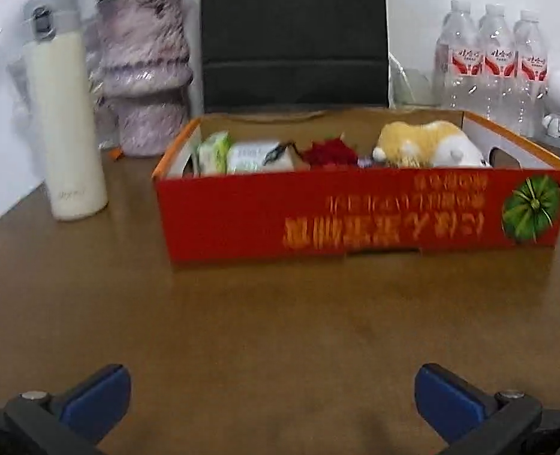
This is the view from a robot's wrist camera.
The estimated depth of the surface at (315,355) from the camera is 9 in.
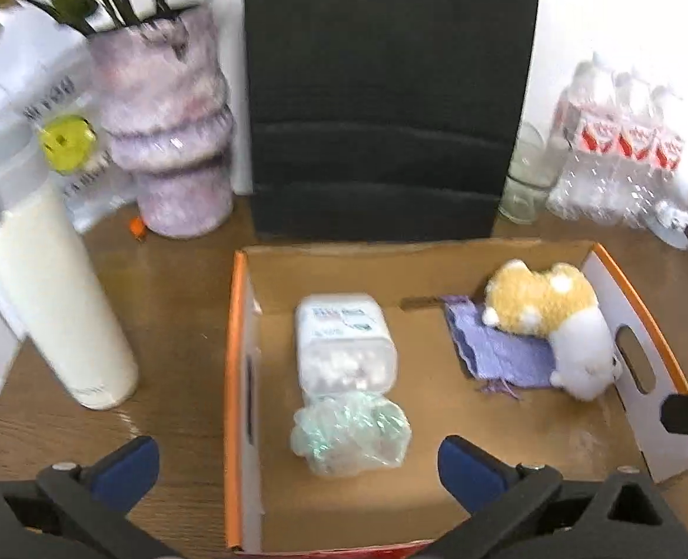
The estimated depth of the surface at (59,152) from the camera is 16 in.
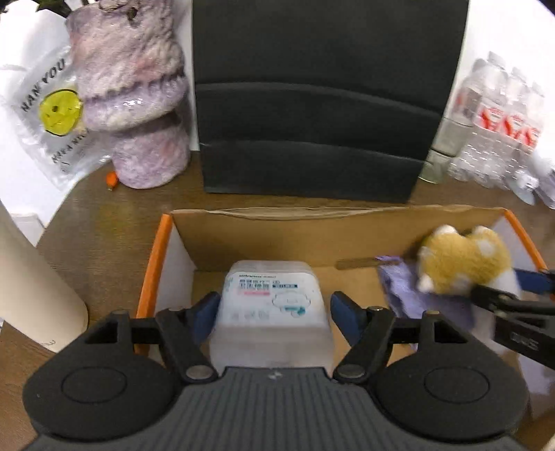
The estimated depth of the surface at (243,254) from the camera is 8 in.
